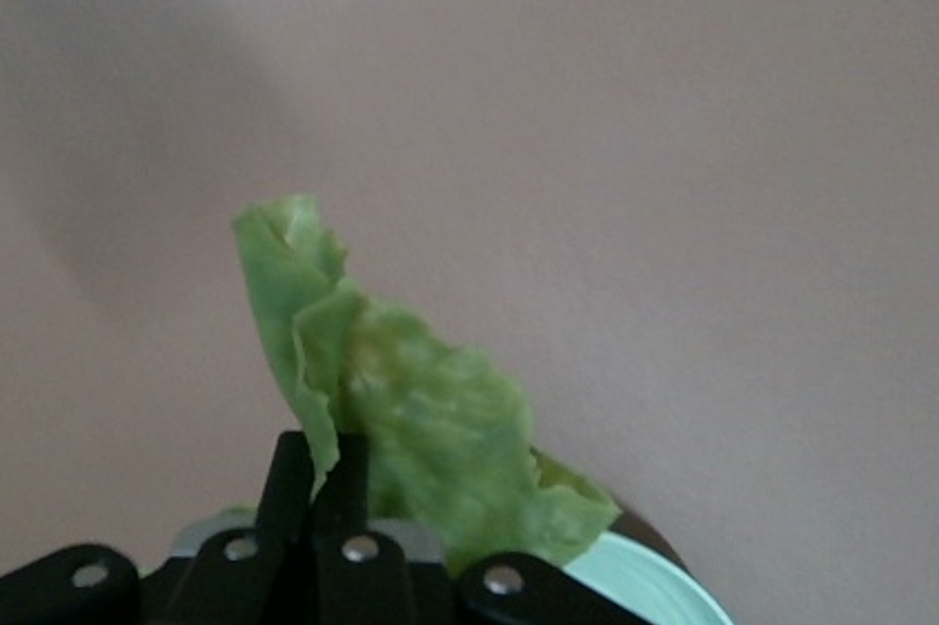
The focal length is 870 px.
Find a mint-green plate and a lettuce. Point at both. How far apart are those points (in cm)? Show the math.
Mint-green plate: at (619, 566), depth ≈ 34.7 cm
Lettuce: at (461, 470), depth ≈ 14.5 cm
Gap in the image plane ≈ 13.5 cm
Depth gap = 34.7 - 14.5 = 20.2 cm
Straight-line distance = √(gap in the image plane² + depth gap²) = √(13.5² + 20.2²) = 24.3 cm
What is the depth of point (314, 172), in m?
0.349
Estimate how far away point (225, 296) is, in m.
0.351
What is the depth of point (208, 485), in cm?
35.7
